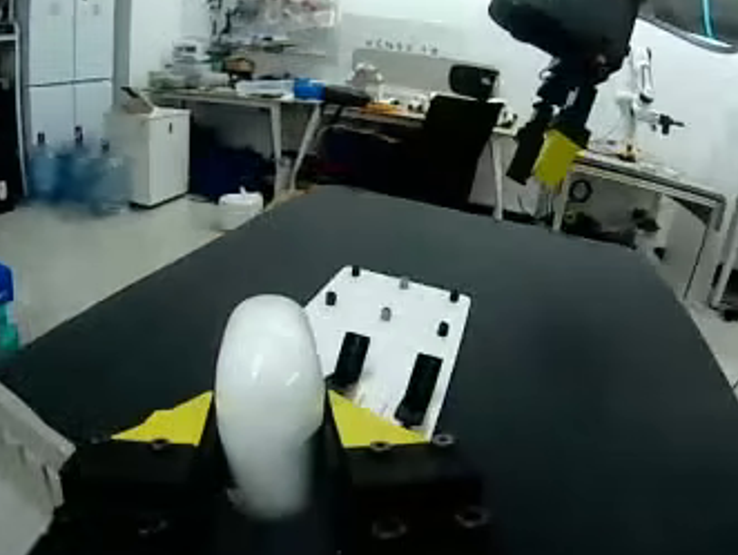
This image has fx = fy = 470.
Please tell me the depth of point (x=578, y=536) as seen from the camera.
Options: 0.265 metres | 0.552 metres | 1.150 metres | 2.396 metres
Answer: 0.265 metres
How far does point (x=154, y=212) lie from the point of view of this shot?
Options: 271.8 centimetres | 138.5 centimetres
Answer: 271.8 centimetres
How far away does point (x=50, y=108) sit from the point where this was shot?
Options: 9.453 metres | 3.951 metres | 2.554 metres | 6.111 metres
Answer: 2.554 metres
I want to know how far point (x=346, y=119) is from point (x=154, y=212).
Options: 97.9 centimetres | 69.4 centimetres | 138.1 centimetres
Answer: 138.1 centimetres
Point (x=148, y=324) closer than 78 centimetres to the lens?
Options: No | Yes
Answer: Yes
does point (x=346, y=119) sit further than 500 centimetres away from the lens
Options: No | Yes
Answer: No
